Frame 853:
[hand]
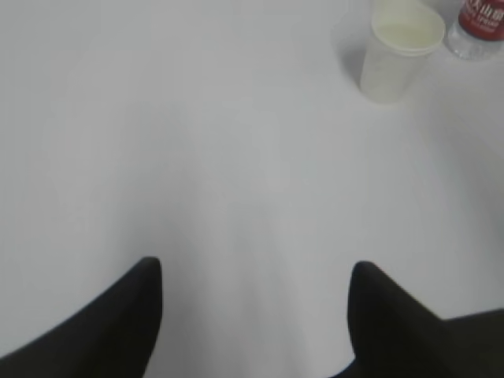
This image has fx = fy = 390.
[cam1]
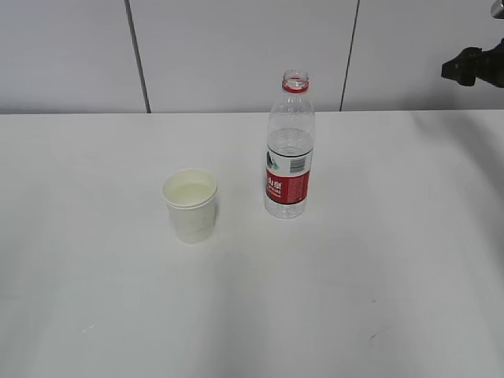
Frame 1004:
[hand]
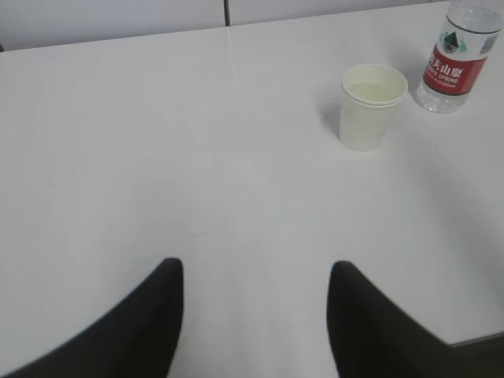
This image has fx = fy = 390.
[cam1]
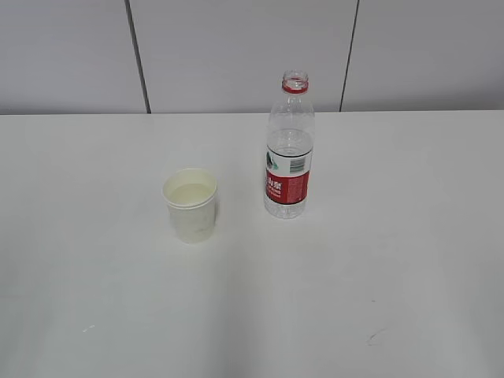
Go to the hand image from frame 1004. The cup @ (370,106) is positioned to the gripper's right.
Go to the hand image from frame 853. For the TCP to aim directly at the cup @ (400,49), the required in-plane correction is 13.7 cm right and 5.7 cm up.
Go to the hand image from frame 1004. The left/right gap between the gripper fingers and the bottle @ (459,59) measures 23.5 cm right.
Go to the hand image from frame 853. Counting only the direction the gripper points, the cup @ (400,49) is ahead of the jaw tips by 29.5 cm.
